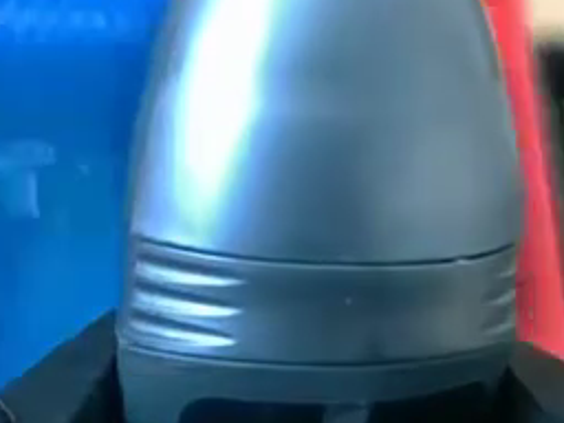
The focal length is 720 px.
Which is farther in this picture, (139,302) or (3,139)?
(3,139)

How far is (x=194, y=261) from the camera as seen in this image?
6.9 cm

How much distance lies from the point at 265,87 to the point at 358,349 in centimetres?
2.6

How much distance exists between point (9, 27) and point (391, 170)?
5.94 inches

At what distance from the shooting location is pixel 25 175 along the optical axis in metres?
0.19

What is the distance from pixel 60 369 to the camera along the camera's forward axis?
3.16 inches

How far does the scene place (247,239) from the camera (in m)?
0.07

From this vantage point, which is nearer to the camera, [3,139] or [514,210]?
[514,210]

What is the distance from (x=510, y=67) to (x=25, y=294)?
176 mm

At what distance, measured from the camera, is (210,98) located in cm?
7.0

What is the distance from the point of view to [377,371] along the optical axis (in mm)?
69

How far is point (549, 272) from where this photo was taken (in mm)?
249

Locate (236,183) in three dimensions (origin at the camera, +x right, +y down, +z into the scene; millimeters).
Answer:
(-4, -3, 68)

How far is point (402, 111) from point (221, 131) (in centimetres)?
1.7

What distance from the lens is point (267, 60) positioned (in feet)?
0.23

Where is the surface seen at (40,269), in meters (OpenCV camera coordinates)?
(-0.067, 0.016, 0.193)

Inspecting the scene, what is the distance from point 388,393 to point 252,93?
0.03 metres

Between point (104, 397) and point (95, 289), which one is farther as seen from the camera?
point (95, 289)

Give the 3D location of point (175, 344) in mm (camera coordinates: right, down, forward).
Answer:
(-11, 13, 70)

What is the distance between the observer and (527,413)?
79 mm

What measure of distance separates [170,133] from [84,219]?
137 mm
